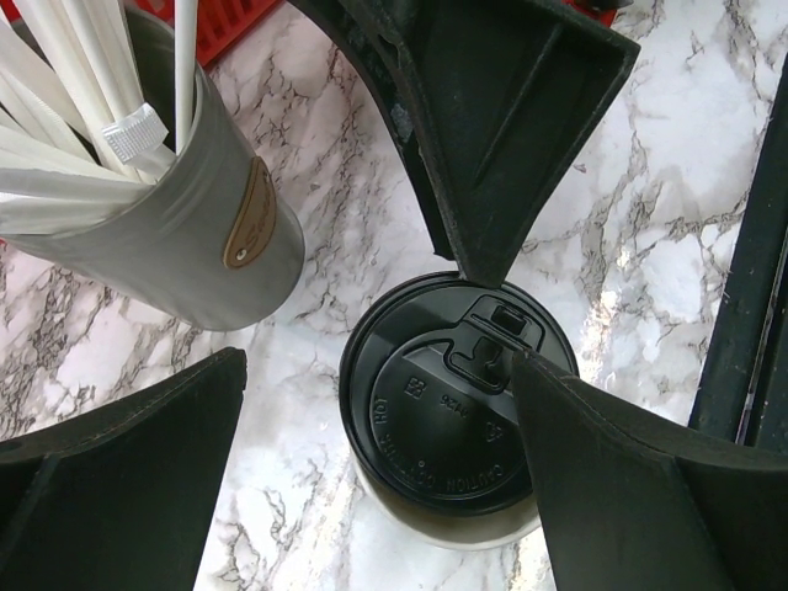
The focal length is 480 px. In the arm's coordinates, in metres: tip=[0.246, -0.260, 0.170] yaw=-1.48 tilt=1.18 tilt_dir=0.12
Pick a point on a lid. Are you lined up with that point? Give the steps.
Lid: at (425, 394)
Spot straight below the gripper: (385, 375)
Offset right in the image: about 0.014 m
Offset up in the image: about -0.006 m
Image right, in the arm's axes = (cos(yaw), sin(yaw)) = (cos(-1.48), sin(-1.48)) = (0.091, -0.996)
Image up, in the arm's axes = (-sin(yaw), cos(yaw)) = (0.996, 0.091)
Move = offset right * image right + offset up * image up = 0.014 * (0.091, -0.996) + (-0.006) * (0.996, 0.091) = (-0.005, -0.014) m
Target = tip + move = (0.246, -0.260) + (-0.005, -0.014) = (0.241, -0.274) m
Length of the move = sqrt((-0.005)^2 + (-0.014)^2) = 0.015 m
Lined up (within 0.02 m)? 0.015 < 0.02, so yes
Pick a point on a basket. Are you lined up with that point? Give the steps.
Basket: at (223, 19)
Spot straight below the gripper: (385, 375)
Offset right in the image: about -0.126 m
Offset up in the image: about 0.269 m
Image right, in the arm's axes = (cos(yaw), sin(yaw)) = (cos(-1.48), sin(-1.48)) = (0.091, -0.996)
Image up, in the arm's axes = (-sin(yaw), cos(yaw)) = (0.996, 0.091)
Move = offset right * image right + offset up * image up = -0.126 * (0.091, -0.996) + 0.269 * (0.996, 0.091) = (0.256, 0.150) m
Target = tip + move = (0.246, -0.260) + (0.256, 0.150) = (0.502, -0.110) m
Length of the move = sqrt(0.256^2 + 0.150^2) = 0.297 m
Lined up (within 0.02 m)? 0.297 >= 0.02, so no
